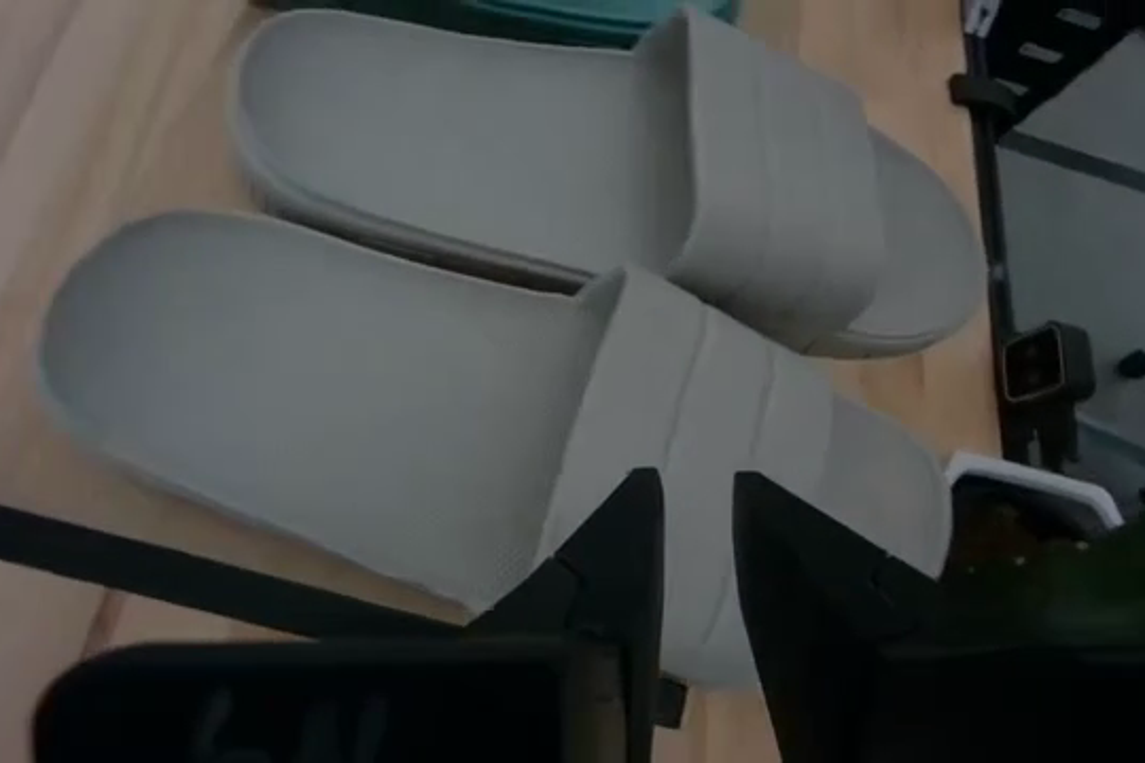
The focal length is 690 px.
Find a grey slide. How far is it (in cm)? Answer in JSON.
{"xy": [514, 160], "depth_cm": 22.7}
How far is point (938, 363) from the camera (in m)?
0.461
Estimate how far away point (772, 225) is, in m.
0.209
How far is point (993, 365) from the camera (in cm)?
47.3
